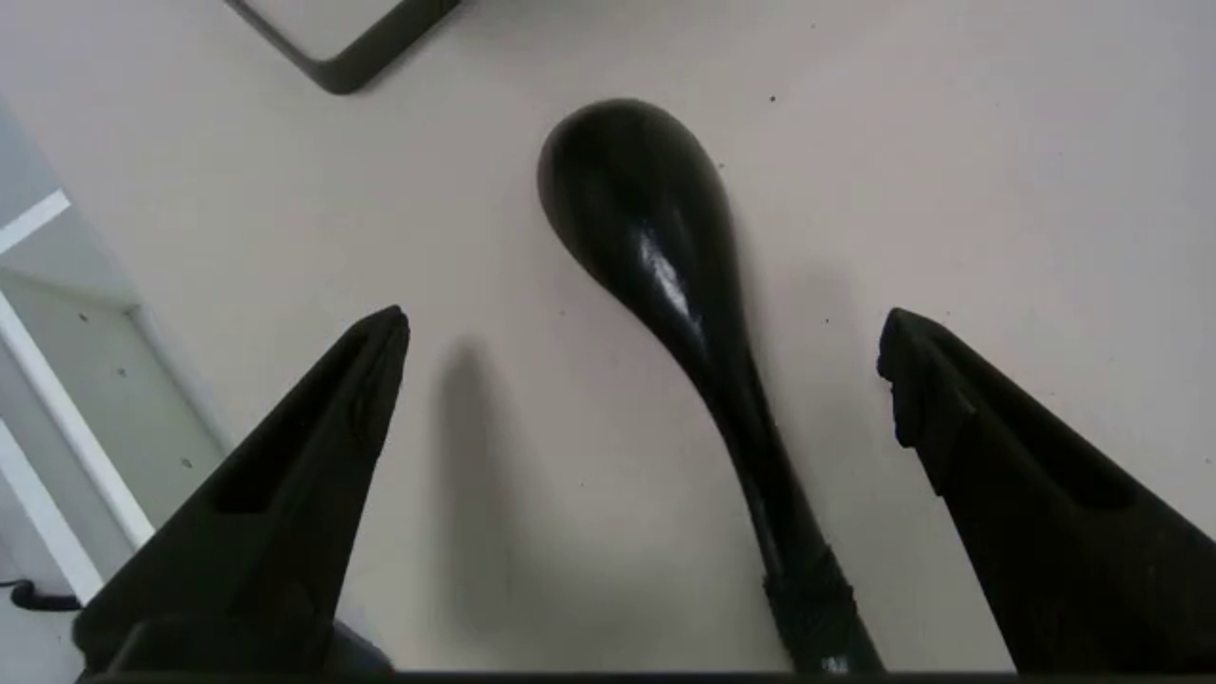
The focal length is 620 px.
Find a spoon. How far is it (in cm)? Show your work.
Location: (654, 227)
Opposite edges: (583, 107), (856, 603)
Apparent span = √((856 - 583)² + (603 - 107)²) = 566 px
Real span ≈ 12.3 cm
Distance = focal length · real span / apparent span = 620 · 12.3 / 566 = 13.5 cm
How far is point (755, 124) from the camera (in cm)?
16.2
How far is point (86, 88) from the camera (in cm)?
16.8
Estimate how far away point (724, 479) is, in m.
0.14
